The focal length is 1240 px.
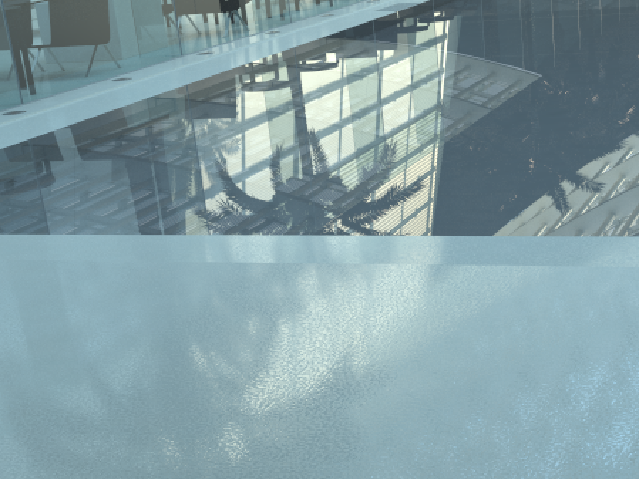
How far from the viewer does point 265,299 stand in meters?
4.95

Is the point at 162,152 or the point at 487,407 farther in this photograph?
the point at 162,152

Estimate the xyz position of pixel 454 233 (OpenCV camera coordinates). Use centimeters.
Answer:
(63, -2, 576)

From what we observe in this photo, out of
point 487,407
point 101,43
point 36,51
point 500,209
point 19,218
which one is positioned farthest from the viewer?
point 101,43

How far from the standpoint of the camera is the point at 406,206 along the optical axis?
6365 millimetres

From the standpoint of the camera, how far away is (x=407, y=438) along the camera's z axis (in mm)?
3506

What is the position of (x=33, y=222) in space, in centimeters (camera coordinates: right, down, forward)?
(-154, -8, 694)

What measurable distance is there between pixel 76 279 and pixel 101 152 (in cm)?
337

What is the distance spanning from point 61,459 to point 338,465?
846mm

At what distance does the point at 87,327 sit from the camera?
4.86 metres

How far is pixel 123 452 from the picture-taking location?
3654 millimetres

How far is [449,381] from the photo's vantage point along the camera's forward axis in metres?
3.89

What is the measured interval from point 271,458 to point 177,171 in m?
4.59

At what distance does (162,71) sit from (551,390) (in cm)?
942

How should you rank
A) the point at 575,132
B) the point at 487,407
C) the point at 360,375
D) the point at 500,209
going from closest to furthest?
the point at 487,407 → the point at 360,375 → the point at 500,209 → the point at 575,132

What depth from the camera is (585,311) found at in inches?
172

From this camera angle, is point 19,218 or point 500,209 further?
point 19,218

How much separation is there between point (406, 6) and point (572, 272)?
42.7 ft

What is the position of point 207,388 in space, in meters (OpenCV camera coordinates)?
(-0.37, 0.49, 4.08)

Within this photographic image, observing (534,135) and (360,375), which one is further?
(534,135)

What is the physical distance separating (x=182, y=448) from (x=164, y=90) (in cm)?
825

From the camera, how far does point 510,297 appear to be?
462 centimetres

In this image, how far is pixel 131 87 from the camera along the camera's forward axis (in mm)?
11859
